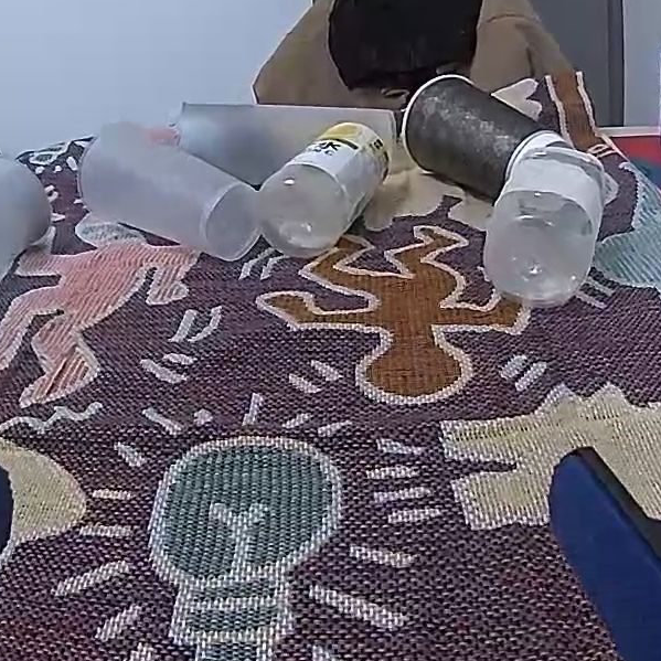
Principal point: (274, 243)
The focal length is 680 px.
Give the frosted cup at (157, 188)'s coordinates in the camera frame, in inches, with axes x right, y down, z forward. -3.5, -2.1, 19.7
